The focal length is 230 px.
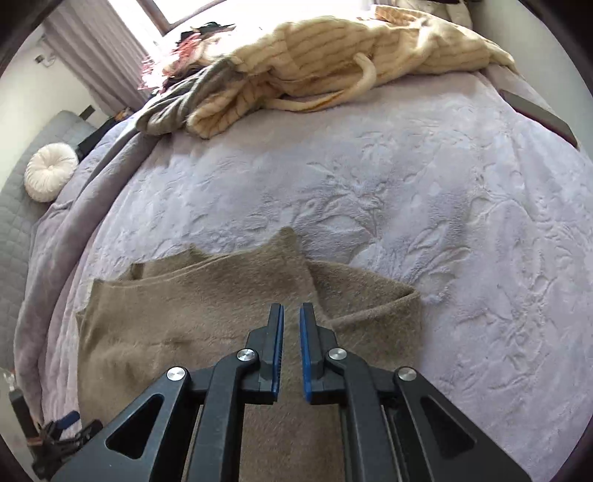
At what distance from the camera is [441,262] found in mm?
148

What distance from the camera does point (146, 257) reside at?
29.5 cm

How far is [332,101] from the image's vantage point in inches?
10.97

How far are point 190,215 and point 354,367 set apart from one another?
294 millimetres

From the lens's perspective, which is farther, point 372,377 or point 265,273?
point 265,273

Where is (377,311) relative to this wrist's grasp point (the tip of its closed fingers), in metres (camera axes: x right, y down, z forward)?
(0.054, 0.001, 0.010)

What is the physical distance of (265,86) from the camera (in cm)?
29.7

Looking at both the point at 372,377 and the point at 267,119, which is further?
the point at 267,119

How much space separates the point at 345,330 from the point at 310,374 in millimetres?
81

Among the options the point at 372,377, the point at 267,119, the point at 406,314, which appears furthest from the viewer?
the point at 267,119

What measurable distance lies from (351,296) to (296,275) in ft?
0.148

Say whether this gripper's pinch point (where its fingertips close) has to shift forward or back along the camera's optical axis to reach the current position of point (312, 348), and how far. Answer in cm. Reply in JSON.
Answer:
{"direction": "back", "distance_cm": 5.1}

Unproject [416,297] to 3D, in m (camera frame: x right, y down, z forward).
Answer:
(0.084, 0.029, 0.136)

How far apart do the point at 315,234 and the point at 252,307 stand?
86 millimetres

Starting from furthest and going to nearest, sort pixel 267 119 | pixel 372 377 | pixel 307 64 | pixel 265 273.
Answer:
pixel 267 119 > pixel 307 64 > pixel 265 273 > pixel 372 377

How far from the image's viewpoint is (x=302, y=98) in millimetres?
320

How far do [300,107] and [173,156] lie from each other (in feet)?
0.971

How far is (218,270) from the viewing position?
0.200 m

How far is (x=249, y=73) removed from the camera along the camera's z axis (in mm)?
254

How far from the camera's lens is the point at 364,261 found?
176 millimetres

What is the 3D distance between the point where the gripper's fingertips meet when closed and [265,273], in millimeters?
63

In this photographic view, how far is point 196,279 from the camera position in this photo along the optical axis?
206 millimetres

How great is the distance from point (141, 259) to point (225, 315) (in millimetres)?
219

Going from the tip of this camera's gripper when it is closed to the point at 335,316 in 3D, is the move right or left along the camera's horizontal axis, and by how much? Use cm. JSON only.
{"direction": "right", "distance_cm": 2.9}

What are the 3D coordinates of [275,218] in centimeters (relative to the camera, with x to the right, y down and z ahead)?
(-1.7, -3.7, 23.7)

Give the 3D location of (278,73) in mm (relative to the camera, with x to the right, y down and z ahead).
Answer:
(-20, -267, 260)

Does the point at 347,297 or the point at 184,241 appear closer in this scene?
the point at 347,297
